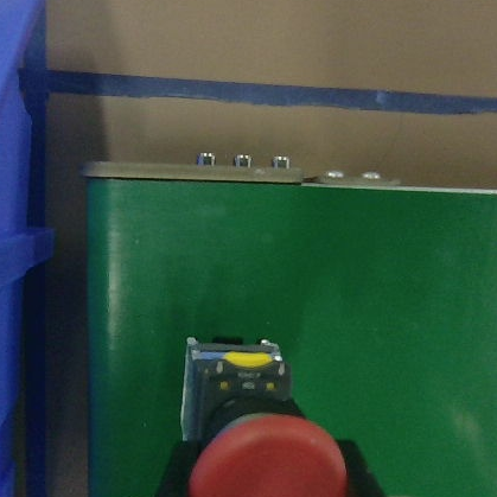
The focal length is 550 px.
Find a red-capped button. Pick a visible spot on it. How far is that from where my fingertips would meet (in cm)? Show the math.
Where the fingertips would meet: pixel (261, 475), depth ≈ 16.0 cm
Red-capped button: pixel (269, 478), depth ≈ 12.3 cm
Forward = object depth - fingertip depth = 12.3 - 16.0 = -3.7 cm
Right of the fingertips ≈ -0.1 cm
Down from the fingertips ≈ -1.3 cm
Total distance = √(forward² + right² + down²) = √((-3.7)² + (-0.1)² + (-1.3)²) = 3.9 cm
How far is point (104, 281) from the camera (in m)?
0.202
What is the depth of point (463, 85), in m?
0.279
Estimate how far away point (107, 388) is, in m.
0.208
